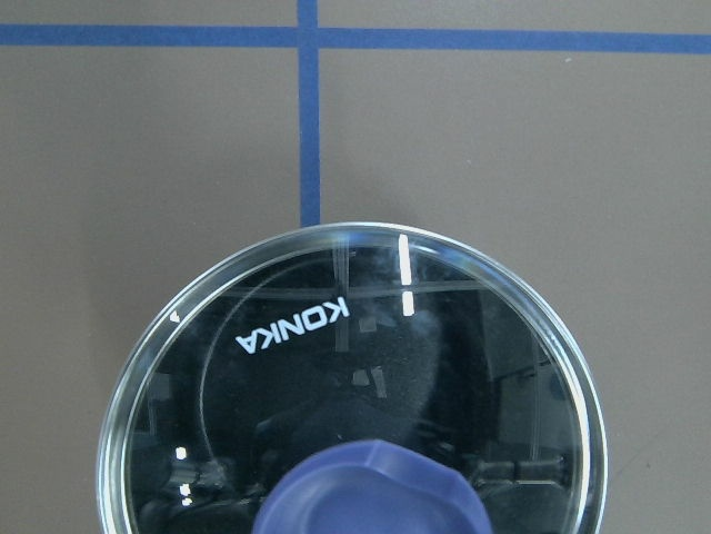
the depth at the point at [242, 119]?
258 mm

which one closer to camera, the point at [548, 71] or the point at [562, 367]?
the point at [562, 367]

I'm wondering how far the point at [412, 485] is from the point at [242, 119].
195 mm

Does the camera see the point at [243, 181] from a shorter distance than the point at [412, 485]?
no

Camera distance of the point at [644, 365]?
278 mm

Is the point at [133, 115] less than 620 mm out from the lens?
yes

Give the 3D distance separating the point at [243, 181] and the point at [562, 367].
170 mm

